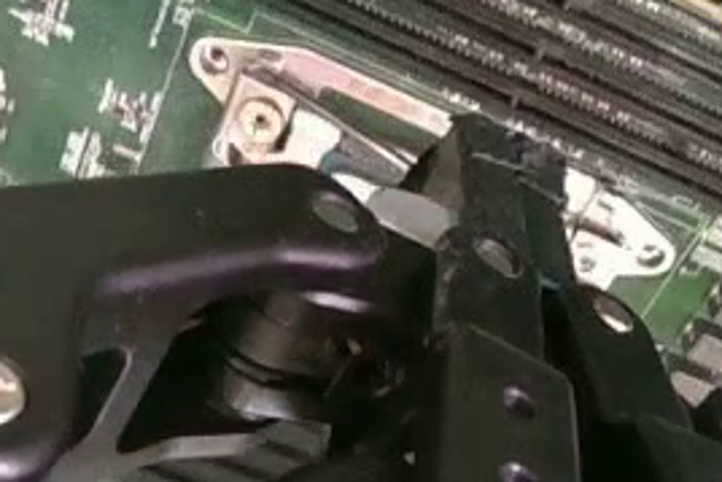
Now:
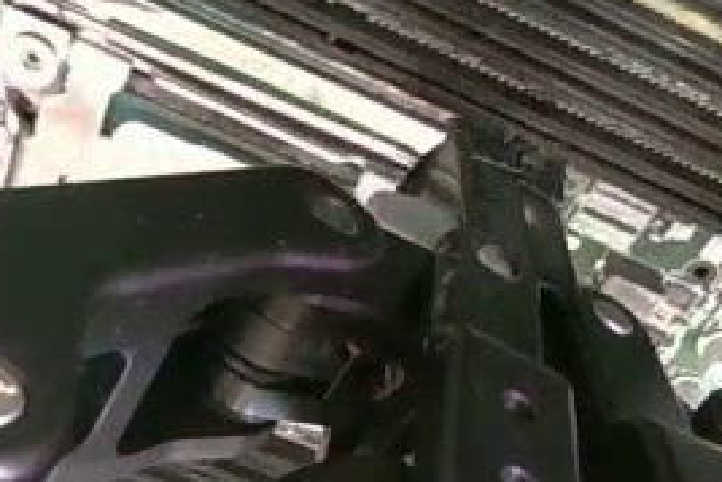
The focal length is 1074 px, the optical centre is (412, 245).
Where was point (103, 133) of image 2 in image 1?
hidden
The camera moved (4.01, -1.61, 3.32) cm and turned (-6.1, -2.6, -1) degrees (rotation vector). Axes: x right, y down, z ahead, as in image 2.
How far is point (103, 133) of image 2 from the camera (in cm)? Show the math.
Same point in image 1: hidden, so can't triangulate
Depth ≈ 17.2 cm
